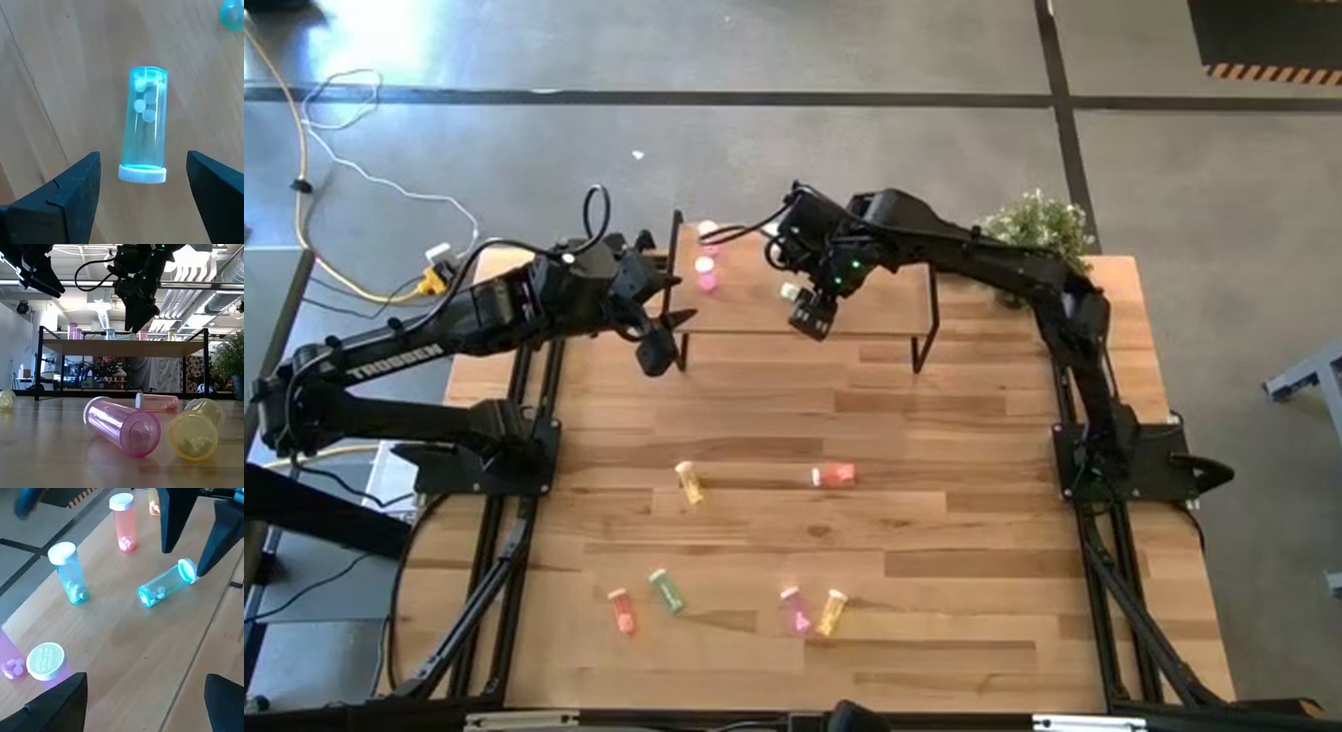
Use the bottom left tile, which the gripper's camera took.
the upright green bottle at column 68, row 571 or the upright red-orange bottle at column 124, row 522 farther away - The upright red-orange bottle
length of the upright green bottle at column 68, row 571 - 2.6 inches
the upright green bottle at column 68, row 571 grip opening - 0.9 inches
